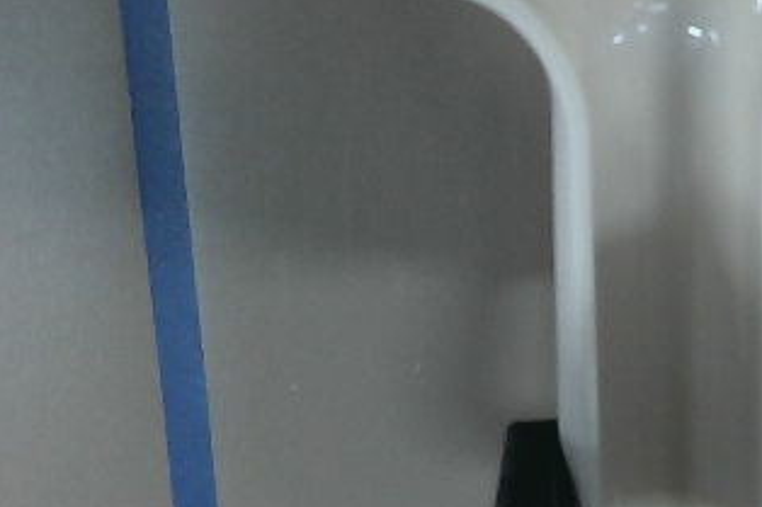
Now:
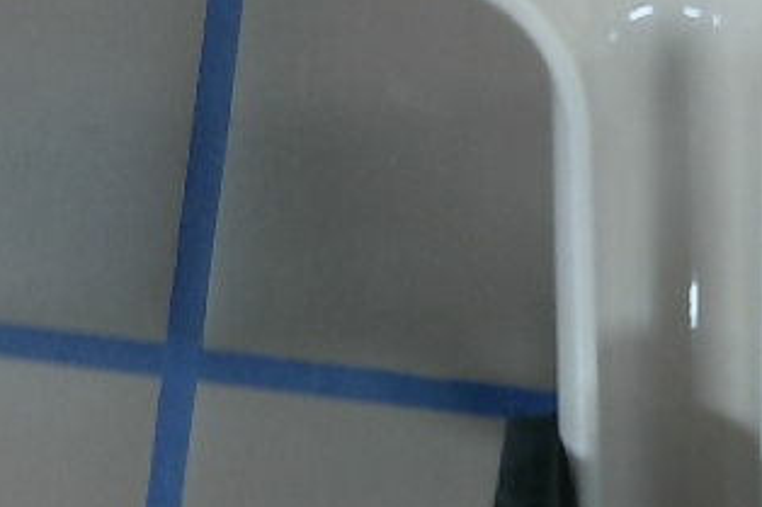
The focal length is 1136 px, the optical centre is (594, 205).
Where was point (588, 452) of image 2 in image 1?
moved
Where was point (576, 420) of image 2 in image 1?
moved
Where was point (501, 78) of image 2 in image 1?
[543, 251]
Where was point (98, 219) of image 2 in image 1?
[81, 492]
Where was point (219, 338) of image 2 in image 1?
out of view
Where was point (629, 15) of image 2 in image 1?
moved
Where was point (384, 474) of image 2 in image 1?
out of view
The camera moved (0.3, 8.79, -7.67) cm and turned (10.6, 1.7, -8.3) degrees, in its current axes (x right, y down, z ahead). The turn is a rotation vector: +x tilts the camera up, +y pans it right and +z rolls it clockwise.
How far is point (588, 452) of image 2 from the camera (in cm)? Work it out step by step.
Match in image 1: it moved, so can't triangulate
Depth ≈ 14.7 cm
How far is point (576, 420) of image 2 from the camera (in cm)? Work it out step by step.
Match in image 1: it moved, so can't triangulate
Depth ≈ 14.7 cm
